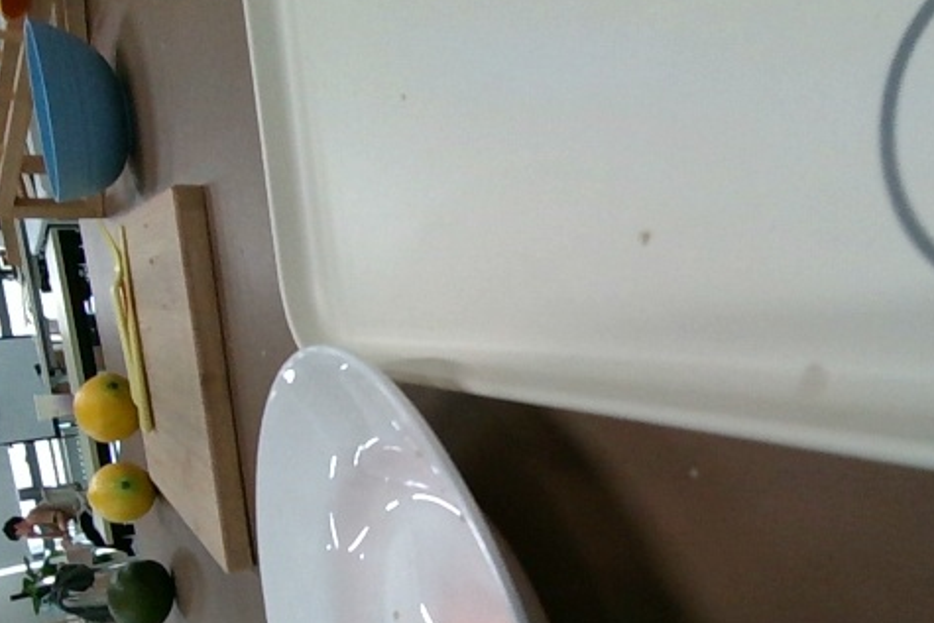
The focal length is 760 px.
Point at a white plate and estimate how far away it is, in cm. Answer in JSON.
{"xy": [378, 551], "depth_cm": 25.8}
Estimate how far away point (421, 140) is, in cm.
20.6
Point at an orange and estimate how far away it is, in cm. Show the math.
Pixel: (107, 415)
Endpoints: (95, 376), (114, 440)
Span in pixels = √((114 - 95)² + (440 - 376)²) = 67 px
Actual span ≈ 6.5 cm
Distance = focal length · actual span / span in pixels = 760 · 6.5 / 67 = 73.7 cm
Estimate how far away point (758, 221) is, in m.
0.120
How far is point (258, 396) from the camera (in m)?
0.398
